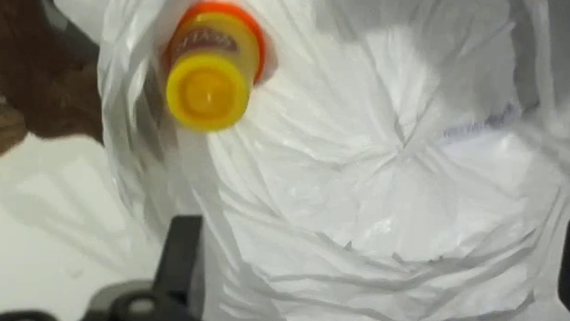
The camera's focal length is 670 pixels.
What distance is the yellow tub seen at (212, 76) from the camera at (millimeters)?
About 297 mm
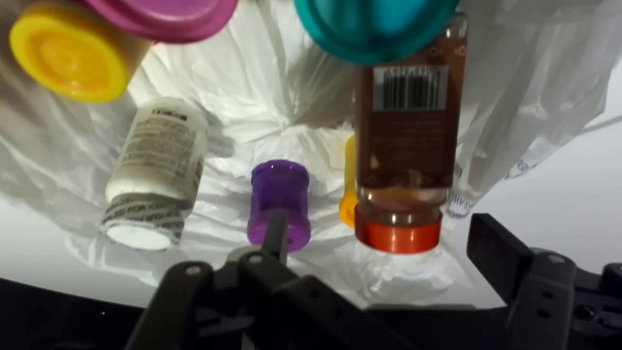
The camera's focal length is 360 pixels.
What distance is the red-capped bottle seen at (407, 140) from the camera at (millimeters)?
About 154 mm
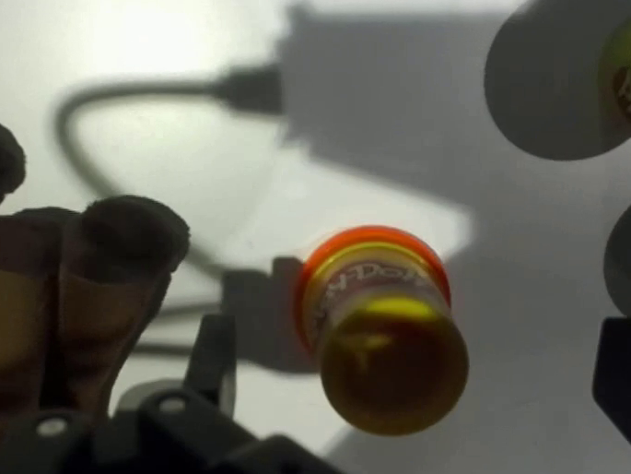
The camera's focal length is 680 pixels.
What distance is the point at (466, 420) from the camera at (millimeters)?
About 238 mm
